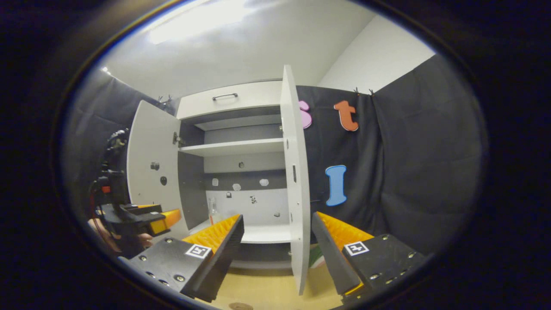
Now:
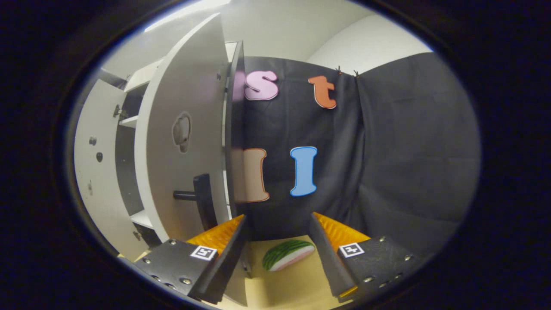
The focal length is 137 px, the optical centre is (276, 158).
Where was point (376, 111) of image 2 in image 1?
[391, 127]
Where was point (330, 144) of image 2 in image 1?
[356, 161]
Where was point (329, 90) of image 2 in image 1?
[352, 113]
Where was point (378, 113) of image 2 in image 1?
[392, 129]
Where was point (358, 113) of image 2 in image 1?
[376, 131]
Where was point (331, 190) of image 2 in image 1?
[358, 199]
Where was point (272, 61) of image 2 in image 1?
[303, 91]
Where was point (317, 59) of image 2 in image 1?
[331, 80]
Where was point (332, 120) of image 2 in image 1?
[356, 140]
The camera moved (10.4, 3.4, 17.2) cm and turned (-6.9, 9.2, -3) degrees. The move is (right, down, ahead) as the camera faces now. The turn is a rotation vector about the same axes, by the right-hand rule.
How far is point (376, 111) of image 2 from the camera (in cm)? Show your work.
Same point in image 1: (391, 127)
Lens distortion: too large to triangulate
Estimated depth ≈ 68.2 cm
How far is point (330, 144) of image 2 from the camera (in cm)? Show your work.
Same point in image 1: (356, 161)
Lens distortion: too large to triangulate
Estimated depth ≈ 76.4 cm
